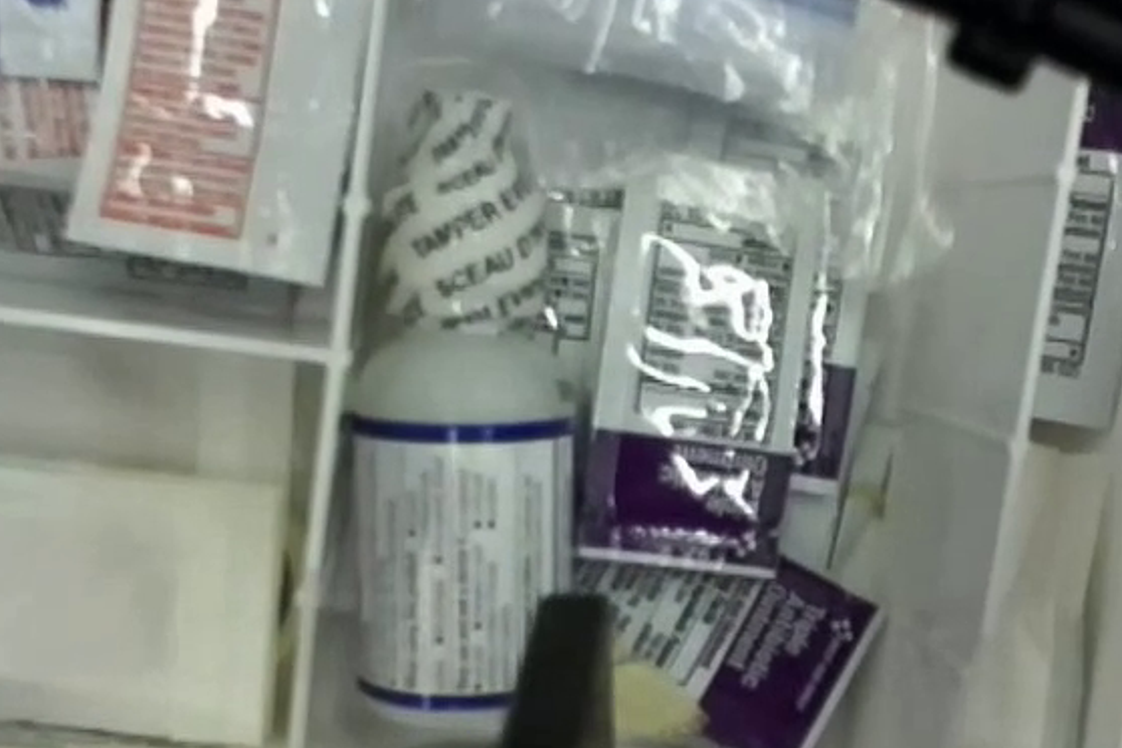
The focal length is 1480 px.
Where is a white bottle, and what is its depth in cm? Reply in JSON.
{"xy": [463, 415], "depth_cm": 21.8}
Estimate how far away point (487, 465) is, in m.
0.219
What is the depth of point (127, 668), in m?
0.224
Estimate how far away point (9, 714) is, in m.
0.224
